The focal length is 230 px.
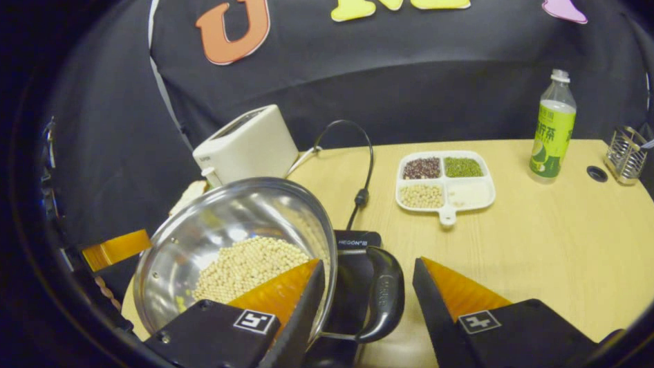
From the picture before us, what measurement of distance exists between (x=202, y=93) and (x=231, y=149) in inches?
18.33

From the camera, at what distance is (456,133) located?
20.00 inches

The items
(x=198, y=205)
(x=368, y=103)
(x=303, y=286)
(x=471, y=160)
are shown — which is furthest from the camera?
(x=368, y=103)

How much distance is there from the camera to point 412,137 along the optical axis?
1.838 ft

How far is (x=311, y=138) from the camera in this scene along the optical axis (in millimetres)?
648

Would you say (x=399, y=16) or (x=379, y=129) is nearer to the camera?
(x=399, y=16)

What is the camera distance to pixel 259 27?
468mm

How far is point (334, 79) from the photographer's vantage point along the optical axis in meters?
0.525

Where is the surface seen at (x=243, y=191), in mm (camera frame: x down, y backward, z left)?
(12, -285, 113)

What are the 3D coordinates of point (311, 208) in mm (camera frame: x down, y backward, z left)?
(28, -220, 16)

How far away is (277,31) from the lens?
472 millimetres

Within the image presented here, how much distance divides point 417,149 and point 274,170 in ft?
1.014

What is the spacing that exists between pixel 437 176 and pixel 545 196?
196 millimetres

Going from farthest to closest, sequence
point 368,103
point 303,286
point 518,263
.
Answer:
1. point 368,103
2. point 518,263
3. point 303,286

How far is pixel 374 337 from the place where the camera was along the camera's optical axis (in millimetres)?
92

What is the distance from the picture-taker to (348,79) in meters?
0.517

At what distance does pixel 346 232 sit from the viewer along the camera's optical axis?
25.4 cm

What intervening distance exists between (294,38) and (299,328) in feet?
2.157

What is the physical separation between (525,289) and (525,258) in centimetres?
4.9

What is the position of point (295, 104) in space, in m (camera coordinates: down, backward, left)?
(-0.254, -0.597, 0.097)

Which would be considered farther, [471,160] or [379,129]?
[379,129]

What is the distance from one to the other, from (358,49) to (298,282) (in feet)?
1.865

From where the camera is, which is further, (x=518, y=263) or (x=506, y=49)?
(x=506, y=49)
